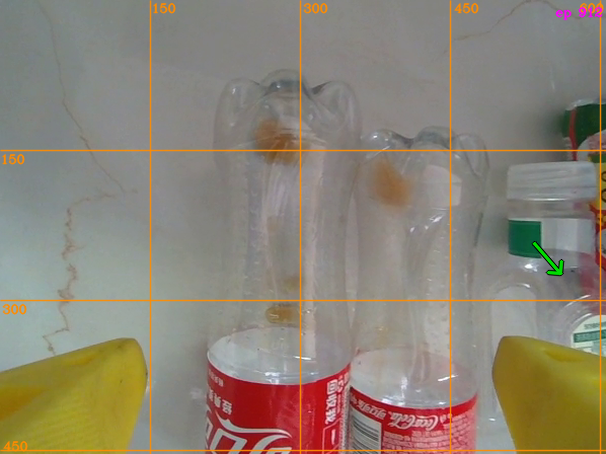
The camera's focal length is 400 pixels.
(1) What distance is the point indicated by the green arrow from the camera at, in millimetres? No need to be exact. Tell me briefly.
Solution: 197 mm, roughly.
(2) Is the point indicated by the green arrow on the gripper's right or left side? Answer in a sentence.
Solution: It's right for the point indicated by the green arrow.
